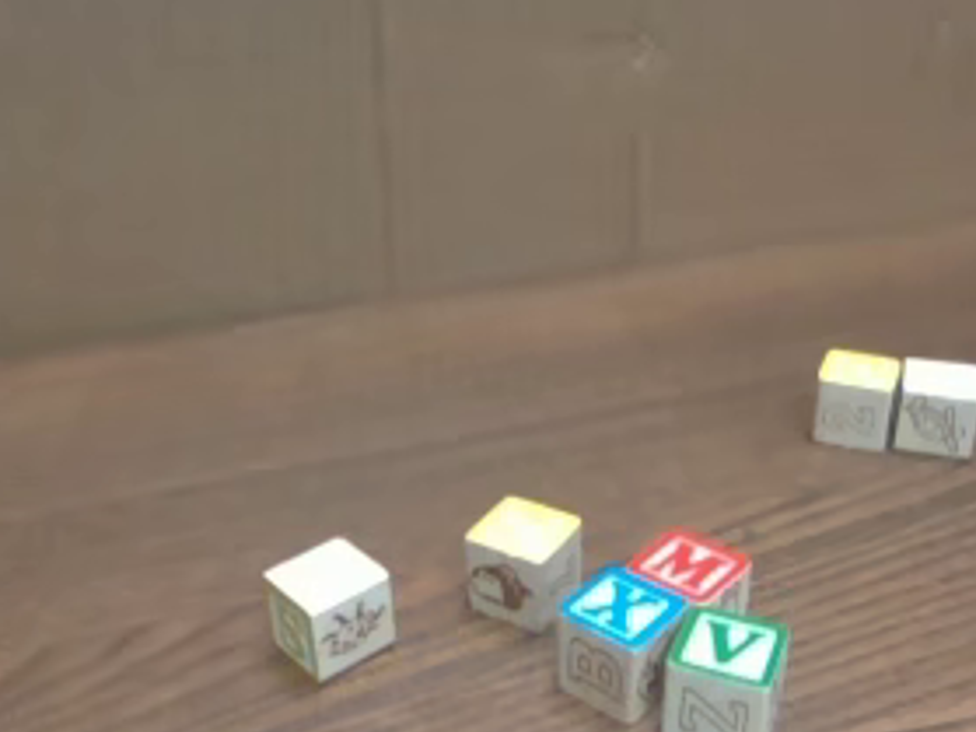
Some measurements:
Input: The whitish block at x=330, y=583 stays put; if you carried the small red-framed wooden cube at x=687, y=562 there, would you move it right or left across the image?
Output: left
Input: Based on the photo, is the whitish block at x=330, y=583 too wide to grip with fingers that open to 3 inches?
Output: no
